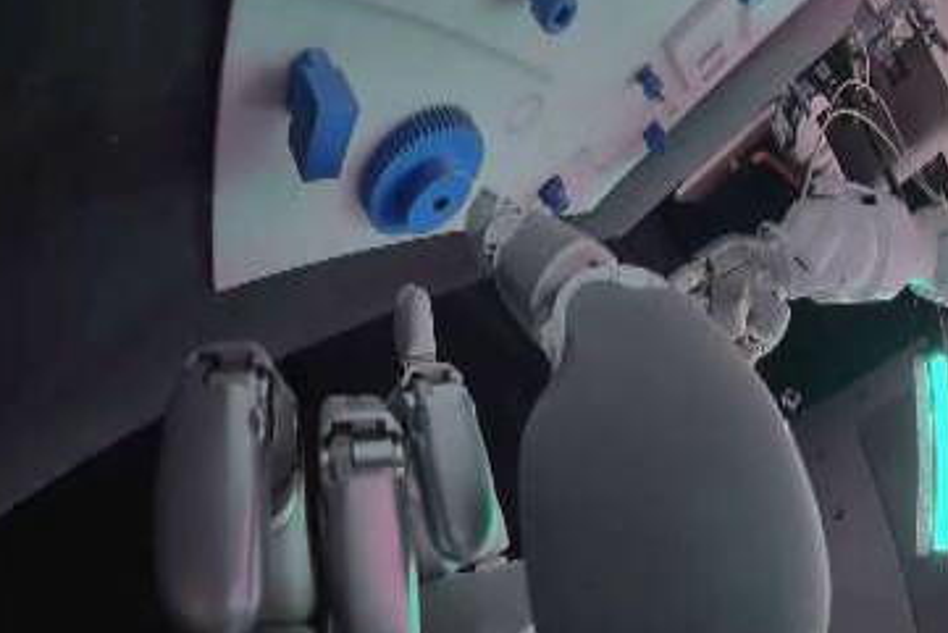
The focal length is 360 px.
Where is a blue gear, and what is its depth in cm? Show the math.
Pixel: (424, 172)
Endpoints: (372, 223), (471, 124)
Span in the image = √((471 − 372)² + (223 − 124)²) = 140 px
Real span ≈ 5.3 cm
Depth = focal length × real span ÷ span in the image = 360 × 5.3 ÷ 140 = 13.6 cm
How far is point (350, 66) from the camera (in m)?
0.09
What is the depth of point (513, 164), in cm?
20.9
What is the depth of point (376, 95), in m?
0.10
